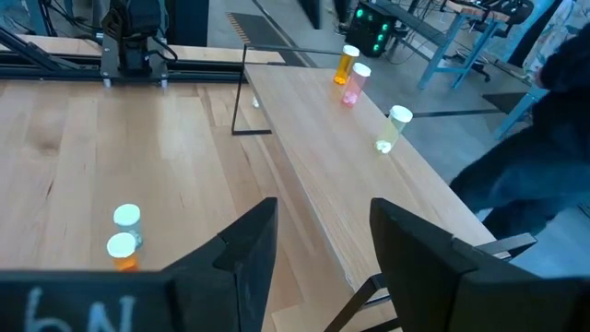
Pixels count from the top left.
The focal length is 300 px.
Question: How much lateral travel brings the tool tip in line with the pink bottle at 361,70 (m)?
Answer: right: 0.089

Question: left or right for the pale yellow bottle at 400,116
Answer: right

Question: In the gripper's frame of reference, is the pink bottle at 361,70 up or down from the jaws' axis, and how much (m)?
Answer: up: 0.032

Question: How far is the pale yellow bottle at 400,116 in front of your fingers, counting only the gripper's forward direction (m)? Digits only.
Answer: 0.267

Question: 0.7 m forward along the gripper axis — would that still leave it short of the pink bottle at 361,70? (Y/N)
Answer: N.

